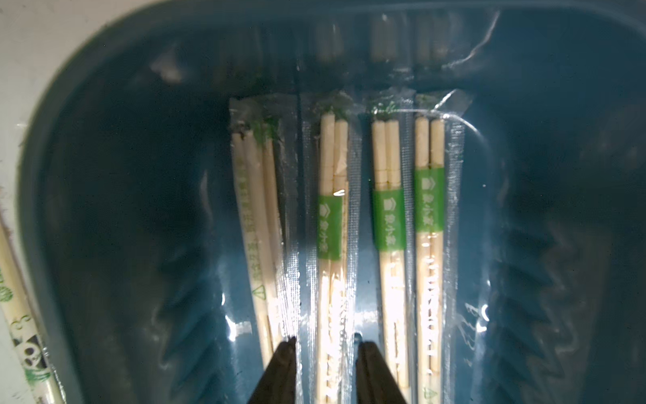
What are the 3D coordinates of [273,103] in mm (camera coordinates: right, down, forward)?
(-20, -37, 108)

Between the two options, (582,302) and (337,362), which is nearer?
(582,302)

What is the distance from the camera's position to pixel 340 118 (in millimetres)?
110

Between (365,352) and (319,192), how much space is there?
0.195 feet

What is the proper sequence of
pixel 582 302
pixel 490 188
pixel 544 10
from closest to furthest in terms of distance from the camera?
pixel 544 10 → pixel 582 302 → pixel 490 188

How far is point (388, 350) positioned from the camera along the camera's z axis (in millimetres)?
132

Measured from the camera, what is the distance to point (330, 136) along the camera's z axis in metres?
0.111

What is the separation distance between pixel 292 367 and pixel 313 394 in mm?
71

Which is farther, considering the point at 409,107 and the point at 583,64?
the point at 409,107

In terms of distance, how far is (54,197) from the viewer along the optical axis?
64 millimetres

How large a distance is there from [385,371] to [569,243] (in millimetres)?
79

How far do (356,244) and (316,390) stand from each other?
75 millimetres

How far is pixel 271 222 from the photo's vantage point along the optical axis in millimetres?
121

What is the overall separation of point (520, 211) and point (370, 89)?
0.079 m

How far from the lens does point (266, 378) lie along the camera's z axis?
7.5cm

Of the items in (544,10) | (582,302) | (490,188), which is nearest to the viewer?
(544,10)

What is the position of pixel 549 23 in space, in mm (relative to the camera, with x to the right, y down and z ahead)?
(49, -36, 57)

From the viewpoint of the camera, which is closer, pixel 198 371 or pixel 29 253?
pixel 29 253

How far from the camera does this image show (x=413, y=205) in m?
0.119

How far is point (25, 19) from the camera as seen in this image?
11.2cm

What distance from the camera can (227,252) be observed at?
127 millimetres

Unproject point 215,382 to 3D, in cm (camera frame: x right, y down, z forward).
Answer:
(-5.1, 8.1, 13.0)
